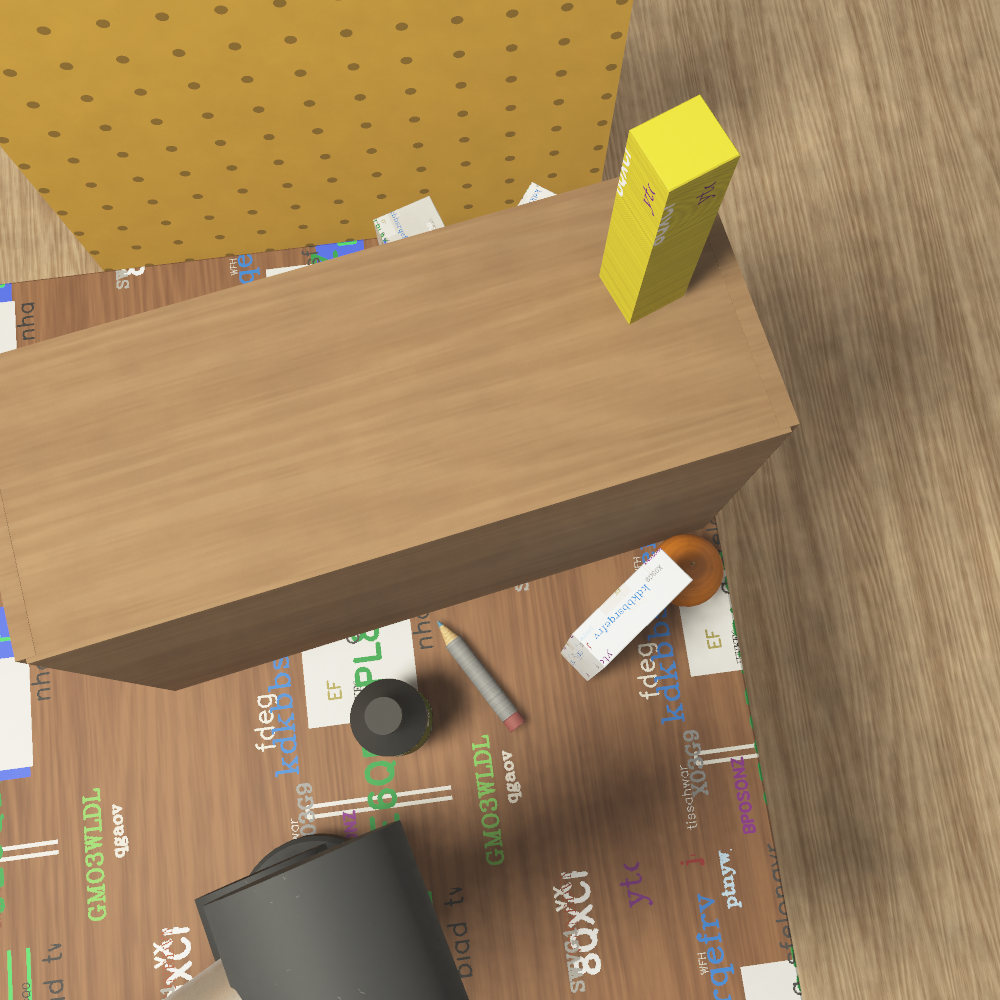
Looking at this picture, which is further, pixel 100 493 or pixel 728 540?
pixel 728 540

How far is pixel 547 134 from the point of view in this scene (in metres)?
1.42

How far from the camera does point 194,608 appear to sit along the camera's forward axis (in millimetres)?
713

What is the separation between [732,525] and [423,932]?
1.43 meters

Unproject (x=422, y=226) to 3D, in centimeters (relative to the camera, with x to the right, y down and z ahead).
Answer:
(-7.3, -25.9, 104.7)

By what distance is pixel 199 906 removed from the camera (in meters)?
0.81

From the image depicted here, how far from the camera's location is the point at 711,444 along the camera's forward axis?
737 millimetres

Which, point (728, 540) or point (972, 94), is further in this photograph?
point (972, 94)

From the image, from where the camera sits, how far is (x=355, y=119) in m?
1.33

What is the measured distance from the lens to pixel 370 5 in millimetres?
1134

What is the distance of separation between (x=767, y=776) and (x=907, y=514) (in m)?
0.51

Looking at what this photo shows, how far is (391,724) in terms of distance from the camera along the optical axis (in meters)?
0.89

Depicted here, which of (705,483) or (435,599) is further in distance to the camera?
(435,599)

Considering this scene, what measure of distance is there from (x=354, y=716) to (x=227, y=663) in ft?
0.42

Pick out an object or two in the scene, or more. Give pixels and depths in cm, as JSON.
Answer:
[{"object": "marker", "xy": [481, 679], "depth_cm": 101.2}]

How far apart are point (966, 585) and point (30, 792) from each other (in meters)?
1.48

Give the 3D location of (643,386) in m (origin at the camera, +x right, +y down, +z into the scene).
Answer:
(0.097, -0.076, 0.746)

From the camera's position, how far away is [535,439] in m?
0.74
